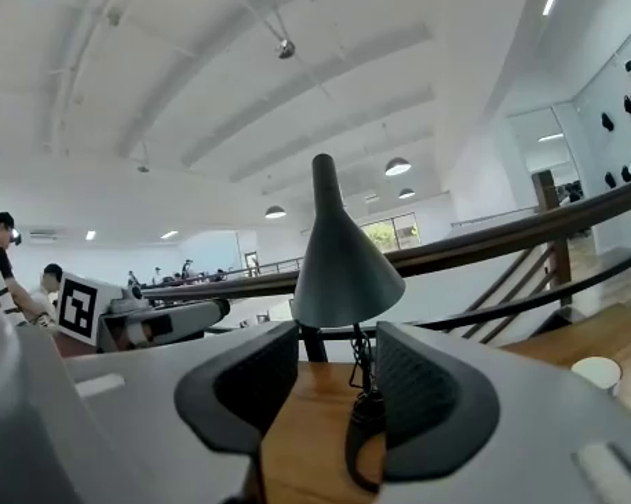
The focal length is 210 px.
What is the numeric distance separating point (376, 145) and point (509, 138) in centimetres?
337.6

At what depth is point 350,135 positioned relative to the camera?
4482 mm

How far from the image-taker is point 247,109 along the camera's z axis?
333.7 centimetres

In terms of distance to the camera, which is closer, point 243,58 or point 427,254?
point 427,254

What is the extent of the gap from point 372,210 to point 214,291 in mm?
6481

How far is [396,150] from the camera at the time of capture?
5.13 meters

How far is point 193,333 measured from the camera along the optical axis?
0.626 feet

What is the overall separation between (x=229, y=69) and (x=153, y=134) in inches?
85.50

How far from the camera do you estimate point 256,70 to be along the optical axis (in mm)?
2491

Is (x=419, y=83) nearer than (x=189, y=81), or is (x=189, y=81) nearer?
(x=189, y=81)

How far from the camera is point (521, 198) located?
205.4 cm

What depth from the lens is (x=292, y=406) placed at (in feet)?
1.68

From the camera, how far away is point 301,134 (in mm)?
4345

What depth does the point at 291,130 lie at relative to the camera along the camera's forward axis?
163.70 inches

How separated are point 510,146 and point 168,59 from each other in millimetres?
5216

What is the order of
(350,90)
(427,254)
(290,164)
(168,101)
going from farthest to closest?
(290,164) > (350,90) > (168,101) > (427,254)

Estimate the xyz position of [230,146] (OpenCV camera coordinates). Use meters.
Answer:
(-2.024, -2.396, 4.335)

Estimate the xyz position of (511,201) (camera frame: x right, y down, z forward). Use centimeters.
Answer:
(282.9, -64.8, 220.3)

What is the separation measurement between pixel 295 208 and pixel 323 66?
15.346 feet

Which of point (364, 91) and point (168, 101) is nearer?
point (168, 101)

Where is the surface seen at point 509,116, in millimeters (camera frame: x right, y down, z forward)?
(3152, -2139, 2116)

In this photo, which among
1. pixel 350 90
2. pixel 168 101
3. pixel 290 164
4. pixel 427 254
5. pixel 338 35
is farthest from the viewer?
pixel 290 164

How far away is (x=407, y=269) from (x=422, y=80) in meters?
4.50
